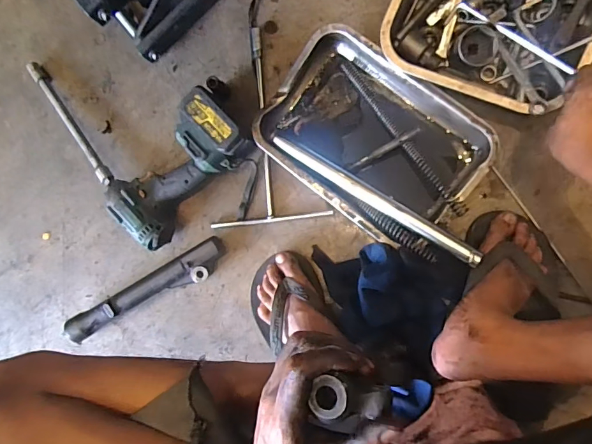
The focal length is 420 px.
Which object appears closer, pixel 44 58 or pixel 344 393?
pixel 344 393

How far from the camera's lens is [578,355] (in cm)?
42.4

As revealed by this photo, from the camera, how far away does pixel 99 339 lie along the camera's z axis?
73.3cm

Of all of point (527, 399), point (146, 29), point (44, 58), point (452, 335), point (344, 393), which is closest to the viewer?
point (344, 393)

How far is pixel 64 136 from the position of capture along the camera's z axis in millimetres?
731

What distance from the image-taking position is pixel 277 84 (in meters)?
0.672

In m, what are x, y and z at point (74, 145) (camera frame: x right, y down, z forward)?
(-0.387, -0.133, 0.732)

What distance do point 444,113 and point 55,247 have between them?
0.692 meters

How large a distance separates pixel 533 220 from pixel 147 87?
2.110ft

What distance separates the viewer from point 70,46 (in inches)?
29.63

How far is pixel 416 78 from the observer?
1.898 feet

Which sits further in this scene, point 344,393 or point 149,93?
point 149,93

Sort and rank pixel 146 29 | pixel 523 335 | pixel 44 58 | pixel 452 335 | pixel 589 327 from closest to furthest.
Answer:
pixel 589 327, pixel 523 335, pixel 452 335, pixel 146 29, pixel 44 58

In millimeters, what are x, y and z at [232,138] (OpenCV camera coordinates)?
(-93, -122, 614)

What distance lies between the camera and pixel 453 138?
619mm

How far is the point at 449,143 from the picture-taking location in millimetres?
624

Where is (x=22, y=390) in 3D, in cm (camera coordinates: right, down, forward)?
(-25.4, 15.6, 39.0)

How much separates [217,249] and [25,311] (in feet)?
1.335

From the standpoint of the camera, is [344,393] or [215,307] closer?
[344,393]

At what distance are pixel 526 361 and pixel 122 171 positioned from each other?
65.0cm

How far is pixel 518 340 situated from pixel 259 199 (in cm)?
40.6

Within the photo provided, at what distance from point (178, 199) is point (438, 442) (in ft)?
1.649

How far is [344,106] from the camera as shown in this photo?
0.658 metres
